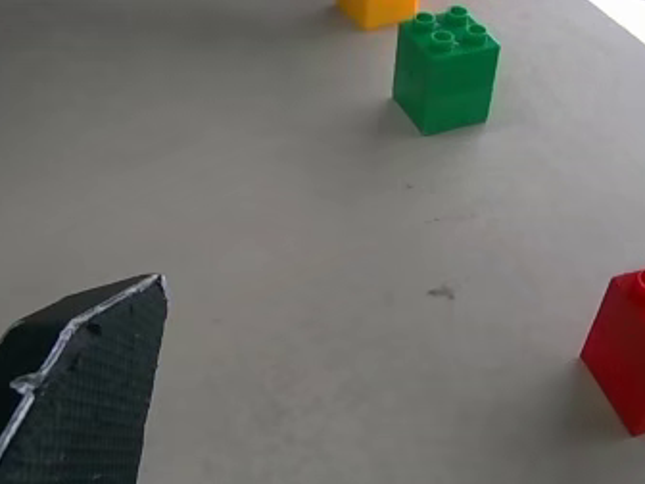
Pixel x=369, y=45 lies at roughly 34.8 centimeters from the camera.
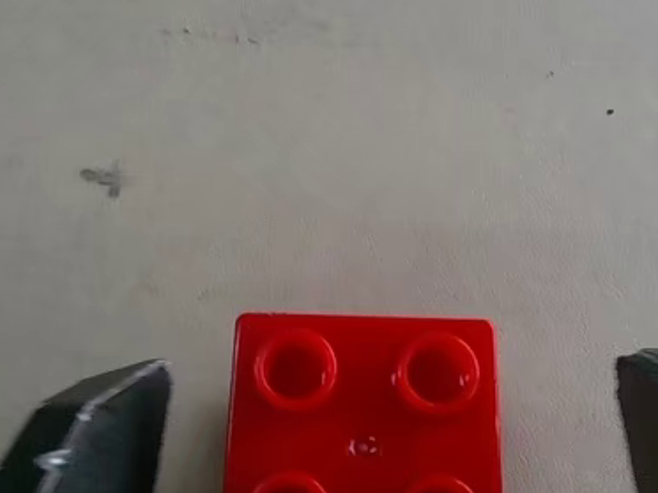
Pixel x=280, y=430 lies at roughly 8.8 centimeters from the camera.
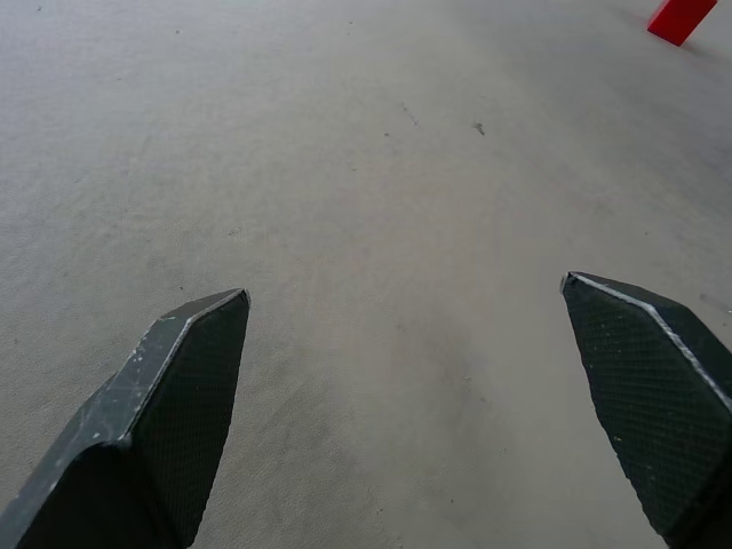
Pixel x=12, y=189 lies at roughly 13.2 centimeters from the camera.
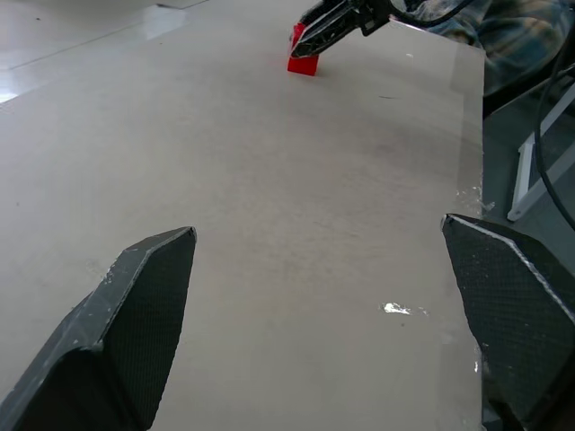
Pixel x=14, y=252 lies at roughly 17.2 centimeters from the camera.
